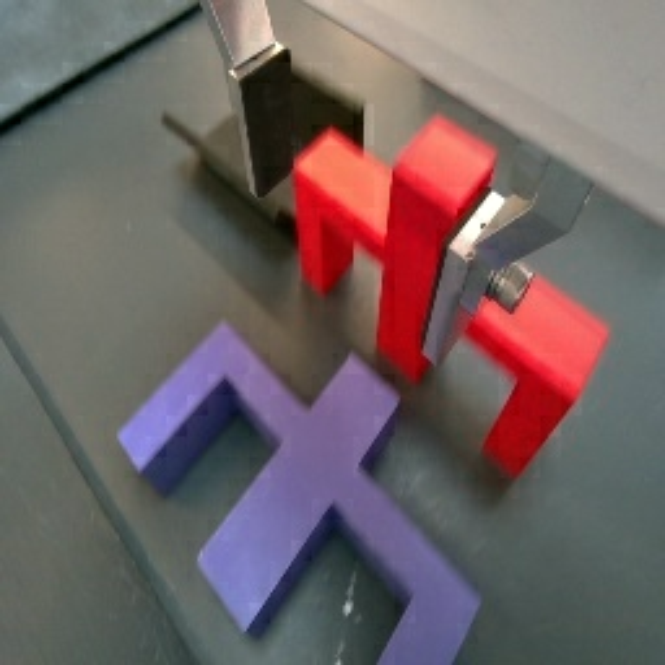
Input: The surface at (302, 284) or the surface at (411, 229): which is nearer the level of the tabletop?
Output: The surface at (302, 284)
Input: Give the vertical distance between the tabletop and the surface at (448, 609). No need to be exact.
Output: 3 centimetres
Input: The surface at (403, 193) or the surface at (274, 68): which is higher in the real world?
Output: The surface at (274, 68)
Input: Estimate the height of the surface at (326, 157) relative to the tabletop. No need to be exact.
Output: 7 centimetres
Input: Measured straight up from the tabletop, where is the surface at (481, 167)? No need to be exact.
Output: 10 centimetres
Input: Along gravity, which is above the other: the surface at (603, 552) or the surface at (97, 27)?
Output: The surface at (97, 27)
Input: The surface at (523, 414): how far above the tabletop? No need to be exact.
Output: 4 centimetres
